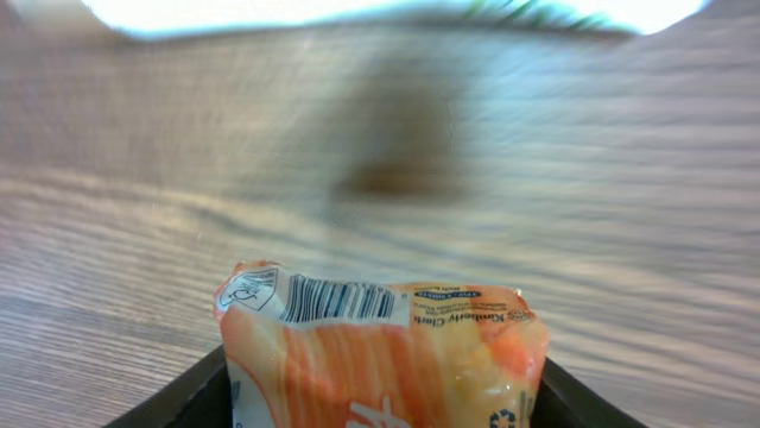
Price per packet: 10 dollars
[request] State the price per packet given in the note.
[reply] The price per packet is 10 dollars.
[request] How far is it from the fingertips to the orange-and-white packet at x=392, y=356? No need to be exact.
[reply] approximately 3 cm
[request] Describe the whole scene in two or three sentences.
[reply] A shiny orange-and-white packet with printed labels is at the bottom of the view, between dark gripper parts. Behind it is a blurry brown-grey surface with a wood-grain look. A bright white object, with a bit of green on it, is partly visible along the top edge.
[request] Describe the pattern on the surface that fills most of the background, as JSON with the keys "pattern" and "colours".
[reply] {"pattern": "streaky wood grain", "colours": ["brown", "grey"]}
[request] Report the black barcode at x=341, y=301's offset above or below the gripper's aim line in the gripper's frame. No need to be exact.
[reply] up: 3 cm
